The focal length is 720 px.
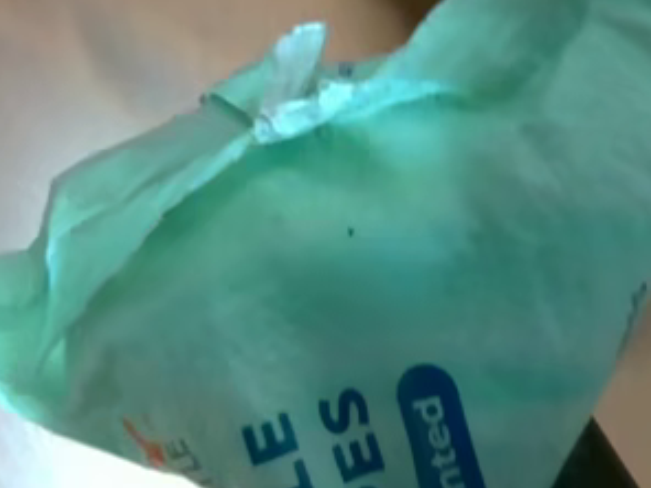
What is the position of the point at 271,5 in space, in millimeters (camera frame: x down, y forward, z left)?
(-49, 147, 11)

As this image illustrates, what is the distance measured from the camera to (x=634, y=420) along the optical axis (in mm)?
172

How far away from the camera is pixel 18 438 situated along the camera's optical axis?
0.583ft

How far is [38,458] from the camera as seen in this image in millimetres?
179

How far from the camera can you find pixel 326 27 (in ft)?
0.48

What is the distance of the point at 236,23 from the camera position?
148 millimetres

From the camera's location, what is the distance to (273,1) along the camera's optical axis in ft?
0.48

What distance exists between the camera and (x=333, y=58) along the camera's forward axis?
15.0 cm

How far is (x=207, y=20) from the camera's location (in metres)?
0.15

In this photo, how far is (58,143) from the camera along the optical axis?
0.16 metres
